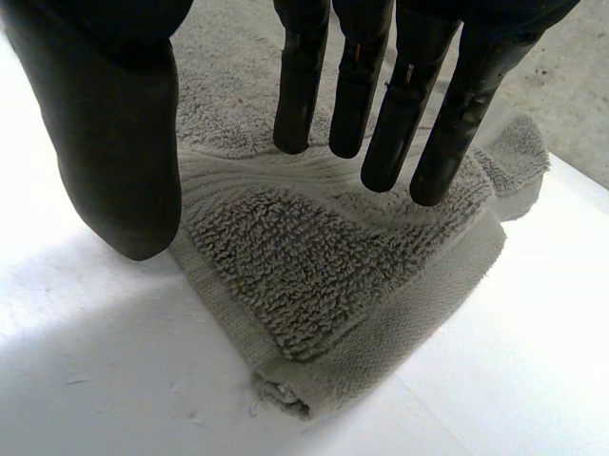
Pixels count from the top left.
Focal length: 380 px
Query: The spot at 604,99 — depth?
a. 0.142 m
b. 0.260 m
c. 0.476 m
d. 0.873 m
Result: c. 0.476 m
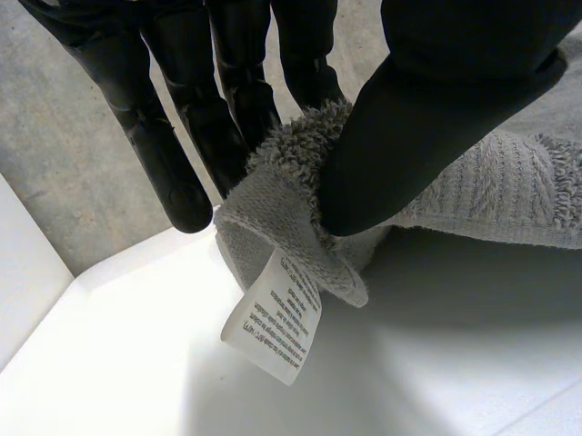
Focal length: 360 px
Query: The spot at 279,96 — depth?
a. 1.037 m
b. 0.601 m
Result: b. 0.601 m
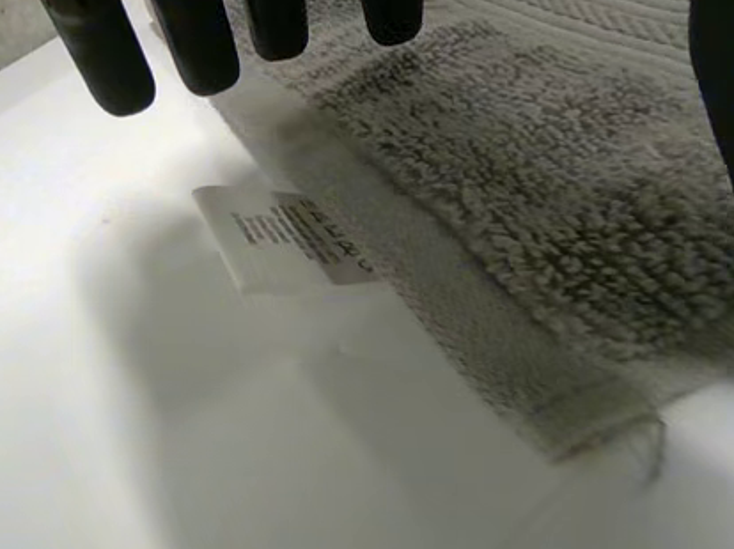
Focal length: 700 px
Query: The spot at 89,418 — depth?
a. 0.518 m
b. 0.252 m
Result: b. 0.252 m
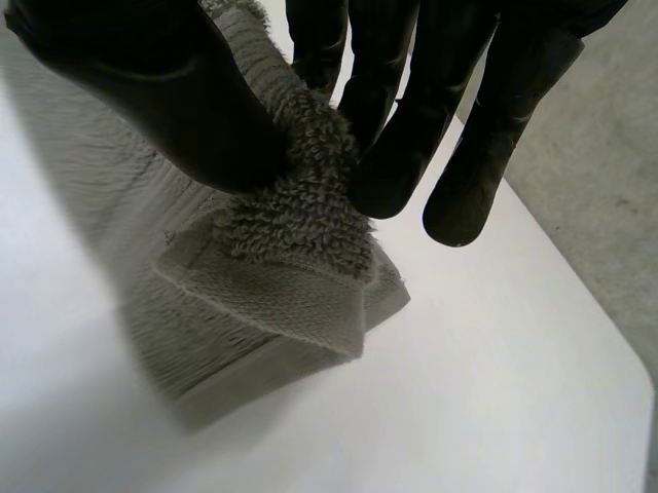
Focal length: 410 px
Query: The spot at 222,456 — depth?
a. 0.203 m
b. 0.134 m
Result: a. 0.203 m
